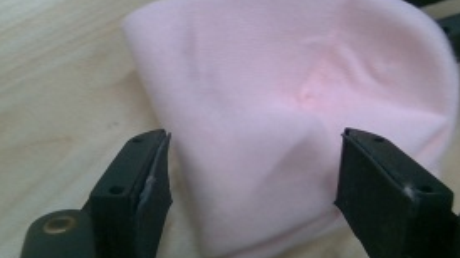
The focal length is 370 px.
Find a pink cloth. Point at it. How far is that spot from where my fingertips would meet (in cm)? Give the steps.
Where the fingertips would meet: at (251, 158), depth ≈ 11.4 cm
Pink cloth: at (282, 61), depth ≈ 10.5 cm
Ahead = object depth − fingertip depth = 10.5 − 11.4 = -0.9 cm
Right of the fingertips ≈ 0.8 cm
Down from the fingertips ≈ -2.9 cm
Straight-line distance = √(ahead² + right² + down²) = √((-0.9)² + 0.8² + (-2.9)²) = 3.1 cm
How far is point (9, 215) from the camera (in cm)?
10.9
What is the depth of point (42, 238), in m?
0.063
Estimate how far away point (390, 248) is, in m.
0.073
